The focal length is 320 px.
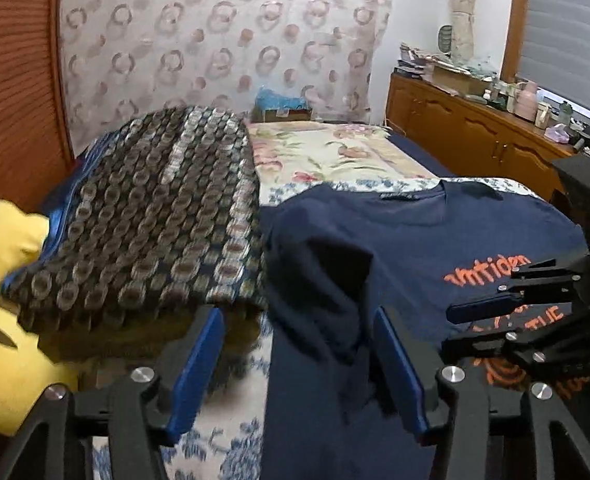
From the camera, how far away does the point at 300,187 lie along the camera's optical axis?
968 millimetres

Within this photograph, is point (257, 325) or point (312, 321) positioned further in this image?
point (312, 321)

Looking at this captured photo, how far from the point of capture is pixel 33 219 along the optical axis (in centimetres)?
37.9

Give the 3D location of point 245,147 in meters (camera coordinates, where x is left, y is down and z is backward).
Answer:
(0.051, -0.095, -0.320)

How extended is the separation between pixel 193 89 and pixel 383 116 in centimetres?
144.9

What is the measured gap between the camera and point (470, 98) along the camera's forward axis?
1547 mm

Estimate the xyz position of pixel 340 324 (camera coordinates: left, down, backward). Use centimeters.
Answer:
(-3.0, 5.5, -20.4)

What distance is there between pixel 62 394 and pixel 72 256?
0.501 ft

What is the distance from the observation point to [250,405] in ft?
0.59

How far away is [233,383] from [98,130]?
2.15m

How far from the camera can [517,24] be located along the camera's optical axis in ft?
4.35

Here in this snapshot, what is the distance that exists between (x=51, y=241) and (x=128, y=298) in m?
0.12

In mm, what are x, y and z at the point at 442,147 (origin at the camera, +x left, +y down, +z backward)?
(-936, -577, -1816)

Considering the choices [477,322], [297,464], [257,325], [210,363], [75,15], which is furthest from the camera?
[75,15]

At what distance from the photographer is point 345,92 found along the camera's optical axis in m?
2.09

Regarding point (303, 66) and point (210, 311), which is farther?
point (303, 66)

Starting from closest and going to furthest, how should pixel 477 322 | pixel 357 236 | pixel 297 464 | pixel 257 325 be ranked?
1. pixel 297 464
2. pixel 257 325
3. pixel 477 322
4. pixel 357 236

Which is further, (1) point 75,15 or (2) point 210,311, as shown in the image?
(1) point 75,15

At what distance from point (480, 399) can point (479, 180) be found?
1.764 ft

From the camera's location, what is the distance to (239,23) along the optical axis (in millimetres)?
1646

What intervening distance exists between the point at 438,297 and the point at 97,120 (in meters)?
2.18

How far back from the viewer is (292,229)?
0.25m

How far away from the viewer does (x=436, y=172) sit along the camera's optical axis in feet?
3.90
